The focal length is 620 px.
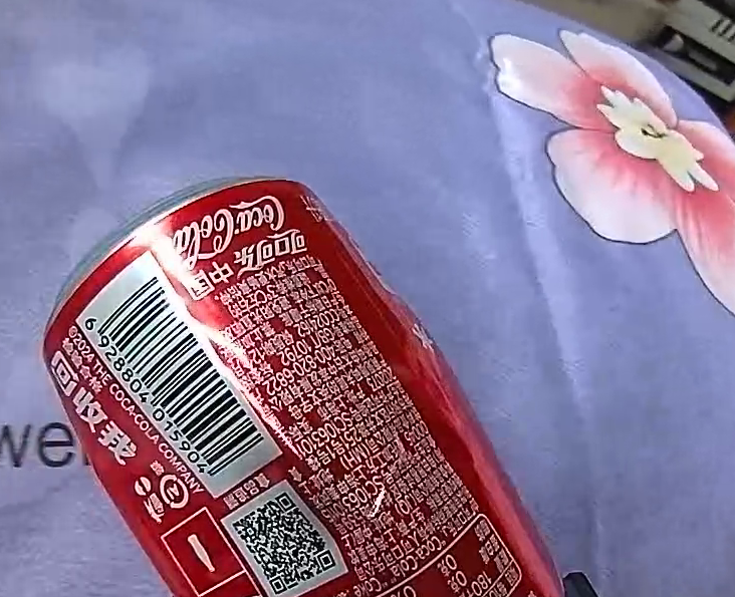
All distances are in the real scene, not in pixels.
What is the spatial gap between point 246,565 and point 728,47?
4.862 feet

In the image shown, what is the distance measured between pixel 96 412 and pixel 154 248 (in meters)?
0.03

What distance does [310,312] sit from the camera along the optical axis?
8.3 cm

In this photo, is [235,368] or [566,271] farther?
[566,271]

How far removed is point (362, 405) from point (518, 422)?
91 mm

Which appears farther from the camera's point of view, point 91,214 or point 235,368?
point 91,214

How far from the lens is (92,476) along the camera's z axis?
0.12 m

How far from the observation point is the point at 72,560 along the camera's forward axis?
112 millimetres

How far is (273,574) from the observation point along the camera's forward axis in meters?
0.08

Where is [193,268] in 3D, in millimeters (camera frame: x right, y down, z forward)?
(-23, -5, 81)

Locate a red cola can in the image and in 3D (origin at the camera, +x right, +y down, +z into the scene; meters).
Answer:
(289, 422), at (-0.010, 0.016, 0.078)

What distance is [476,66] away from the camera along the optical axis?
0.23 metres

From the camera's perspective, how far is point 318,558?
76 mm

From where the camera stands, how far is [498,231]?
0.19 meters

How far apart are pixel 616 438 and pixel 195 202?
5.37 inches

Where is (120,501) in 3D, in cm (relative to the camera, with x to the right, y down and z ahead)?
(-3.7, 2.9, 8.3)

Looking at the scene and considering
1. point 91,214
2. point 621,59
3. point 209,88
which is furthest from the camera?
point 621,59

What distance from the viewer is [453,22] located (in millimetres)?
249
